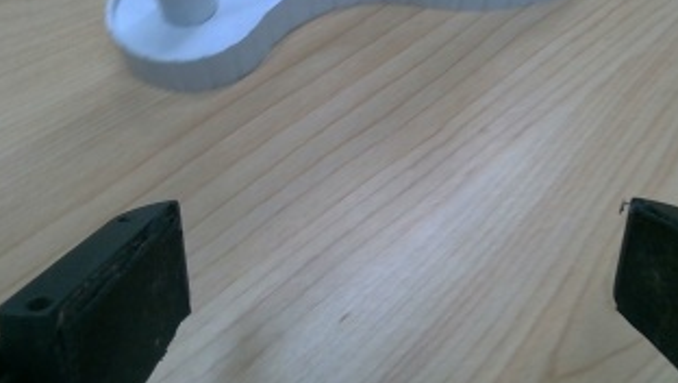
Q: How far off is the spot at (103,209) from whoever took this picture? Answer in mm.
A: About 149 mm
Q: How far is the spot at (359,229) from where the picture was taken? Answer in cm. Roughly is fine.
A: About 14 cm
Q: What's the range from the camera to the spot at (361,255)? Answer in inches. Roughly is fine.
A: About 6 in
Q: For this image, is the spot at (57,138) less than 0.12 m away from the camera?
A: No
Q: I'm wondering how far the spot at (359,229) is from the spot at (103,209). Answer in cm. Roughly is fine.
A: About 8 cm
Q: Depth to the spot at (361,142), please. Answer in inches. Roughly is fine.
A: About 6 in
